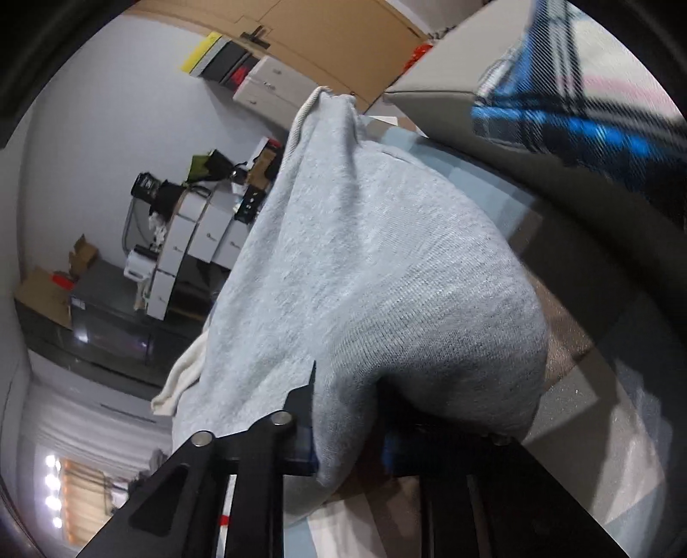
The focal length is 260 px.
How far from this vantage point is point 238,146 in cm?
136.3

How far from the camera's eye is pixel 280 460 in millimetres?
62

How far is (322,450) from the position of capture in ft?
0.232

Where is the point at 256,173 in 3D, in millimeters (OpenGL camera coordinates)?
(-437, 581, -1102)

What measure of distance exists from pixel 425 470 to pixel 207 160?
5.167 ft

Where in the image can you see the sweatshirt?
(365,266)

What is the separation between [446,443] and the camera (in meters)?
0.063

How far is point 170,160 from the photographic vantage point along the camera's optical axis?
4.063 feet

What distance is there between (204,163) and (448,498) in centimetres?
158.0

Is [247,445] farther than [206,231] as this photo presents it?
No

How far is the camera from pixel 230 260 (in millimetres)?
1450

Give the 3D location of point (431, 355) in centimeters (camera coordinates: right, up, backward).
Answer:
(2.1, -1.5, -6.4)

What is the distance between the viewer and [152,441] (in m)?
2.065

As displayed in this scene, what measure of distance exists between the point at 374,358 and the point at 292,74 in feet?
4.367

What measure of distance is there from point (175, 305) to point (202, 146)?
1.121m

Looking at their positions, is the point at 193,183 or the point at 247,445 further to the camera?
the point at 193,183

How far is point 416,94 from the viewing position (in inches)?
5.51

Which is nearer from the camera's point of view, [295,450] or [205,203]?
[295,450]
